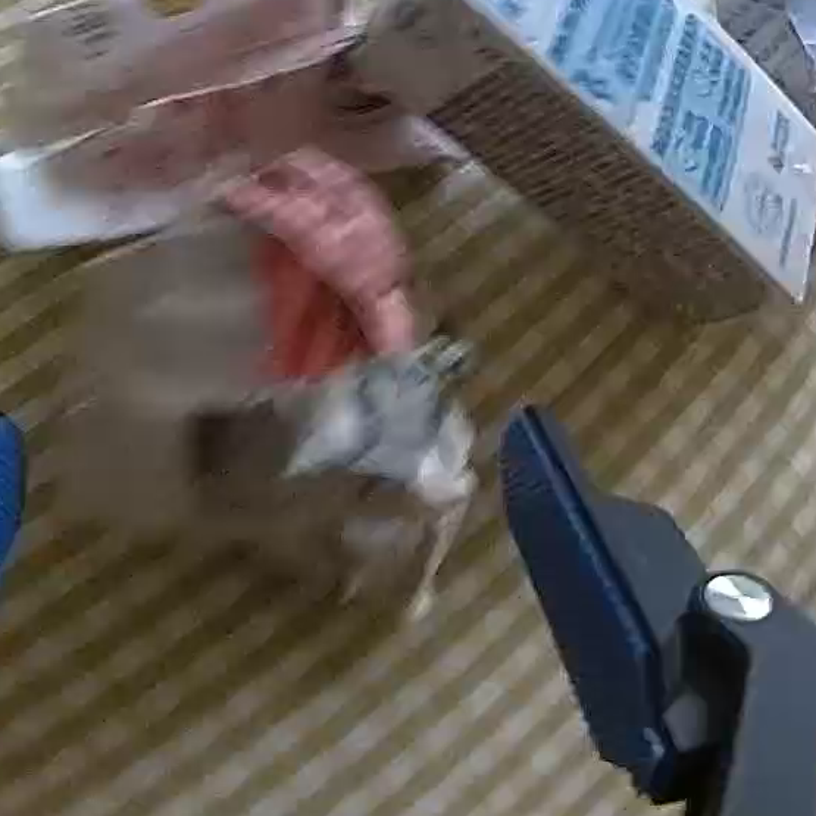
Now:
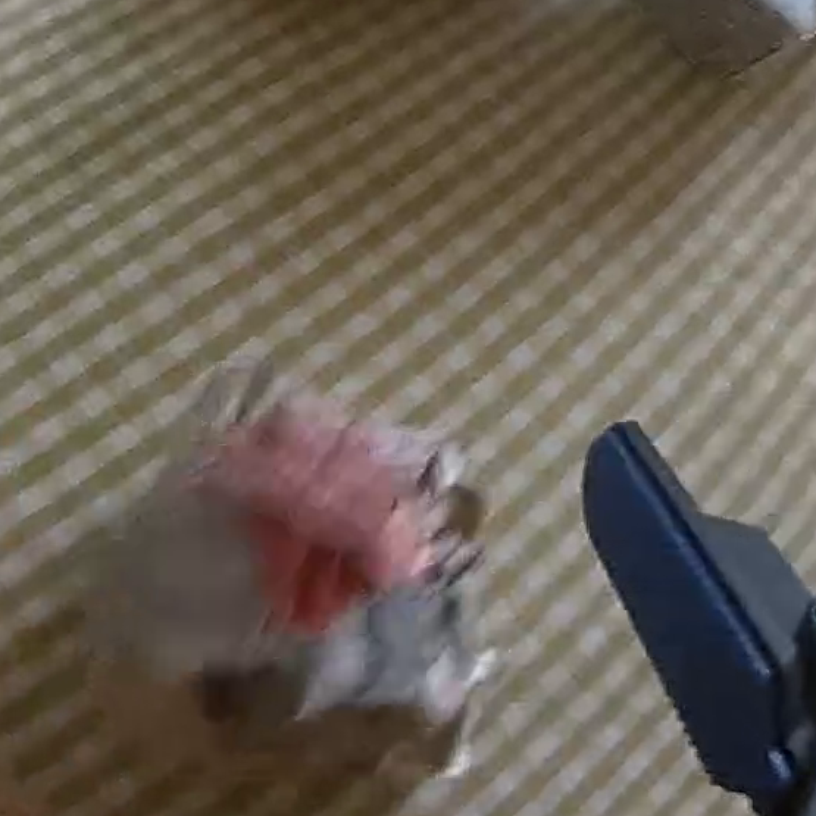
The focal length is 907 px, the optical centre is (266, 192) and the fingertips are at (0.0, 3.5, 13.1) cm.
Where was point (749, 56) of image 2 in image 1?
[718, 312]
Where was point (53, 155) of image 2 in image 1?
out of view
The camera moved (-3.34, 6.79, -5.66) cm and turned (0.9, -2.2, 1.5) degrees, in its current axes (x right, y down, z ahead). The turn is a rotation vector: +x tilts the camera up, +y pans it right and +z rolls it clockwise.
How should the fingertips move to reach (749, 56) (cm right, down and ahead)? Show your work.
Match in image 1: (718, 312)
Lens distortion: too large to triangulate
Depth by eye ≈ 24.0 cm
Right of the camera ≈ 14.4 cm
Down from the camera ≈ -4.0 cm
From the fingertips = (right, down, depth) − fingertips = (14.4, -4.0, 24.0) − (0.0, 3.5, 13.1) = (14.4, -7.5, 10.9) cm
Would closing now pinch that exact spot? no
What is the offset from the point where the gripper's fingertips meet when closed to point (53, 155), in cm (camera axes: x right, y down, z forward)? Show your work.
Match in image 1: out of view, so can't triangulate
Depth by eye ≈ 22.1 cm
Right of the camera = (x − centre x) × depth / focal length = (53 − 266) × 22.1 / 907 = -5.2 cm
Down from the camera = (y − centre y) × depth / focal length = (155 − 192) × 22.1 / 907 = -0.9 cm
From the fingertips = (right, down, depth) − fingertips = (-5.2, -0.9, 22.1) − (0.0, 3.5, 13.1) = (-5.2, -4.4, 9.0) cm
Would closing now pinch that exact spot? no
